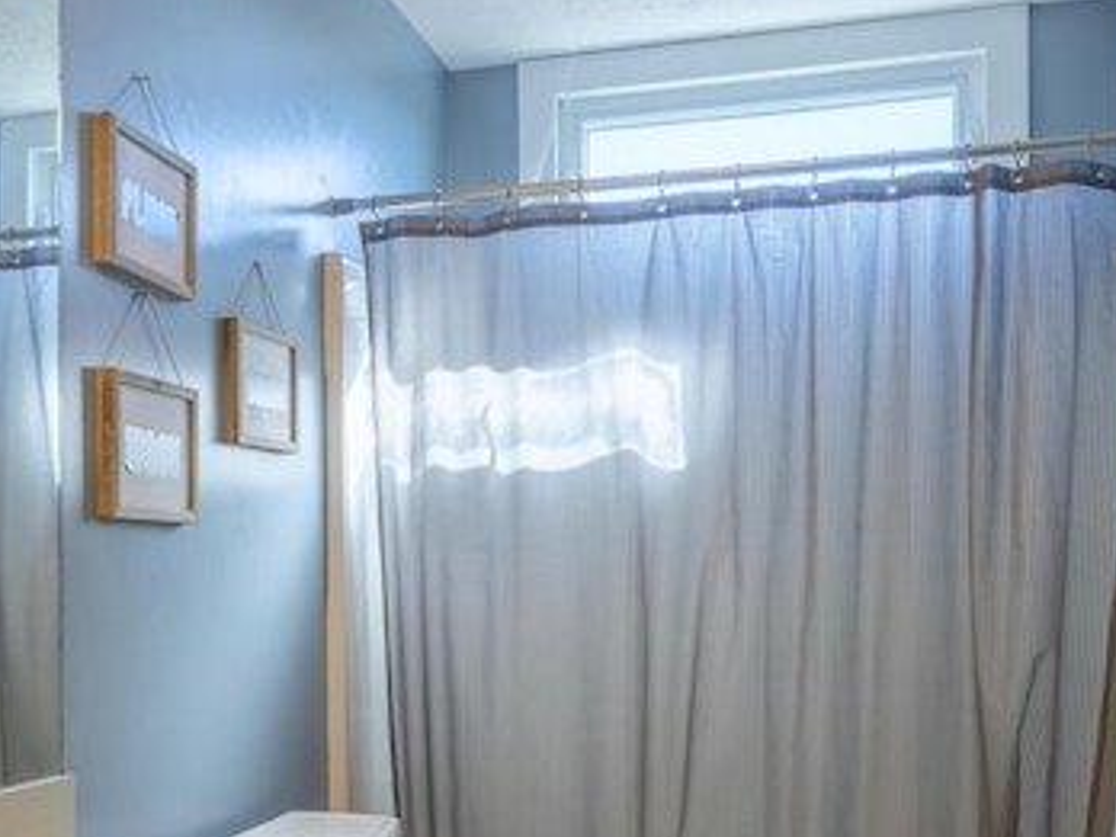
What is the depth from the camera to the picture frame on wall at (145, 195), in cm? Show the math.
Edge pixels: (81, 116), (189, 300)
Physical size parallel to the image plane ~ 28.5 cm
Size in the image = sqrt((189 - 81)**2 + (300 - 116)**2) = 213 px
Focal length ~ 1400 px
Depth = focal length * physical size / size in the image = 1400 * 28.5 / 213 = 187.3 cm
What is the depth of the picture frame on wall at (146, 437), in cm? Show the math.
Edge pixels: (139, 374), (139, 526)
Physical size parallel to the image plane ~ 20.4 cm
Size in the image = 526 - 374 = 152 px
Depth = focal length * physical size / size in the image = 1400 * 20.4 / 152 = 187.9 cm
